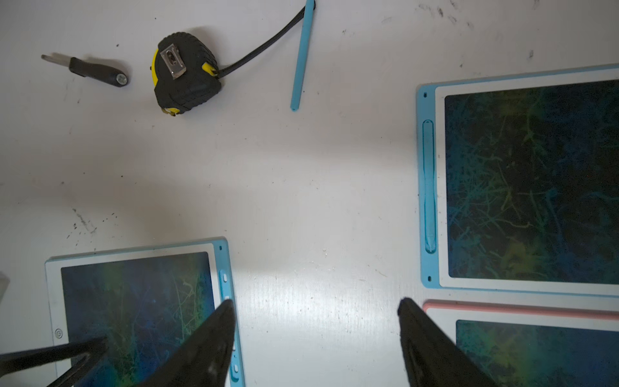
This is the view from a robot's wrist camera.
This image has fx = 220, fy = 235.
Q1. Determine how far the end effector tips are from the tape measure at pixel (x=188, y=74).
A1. 26.1 centimetres.

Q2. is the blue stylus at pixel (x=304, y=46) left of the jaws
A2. Yes.

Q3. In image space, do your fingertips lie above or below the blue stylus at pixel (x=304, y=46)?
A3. Below.

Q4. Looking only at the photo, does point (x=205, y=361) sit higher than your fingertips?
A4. No.

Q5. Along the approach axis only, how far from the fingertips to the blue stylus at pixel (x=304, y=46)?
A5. 22.4 centimetres.

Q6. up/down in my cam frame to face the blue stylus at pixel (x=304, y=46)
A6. Up.

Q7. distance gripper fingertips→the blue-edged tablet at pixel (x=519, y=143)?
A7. 24.7 centimetres.

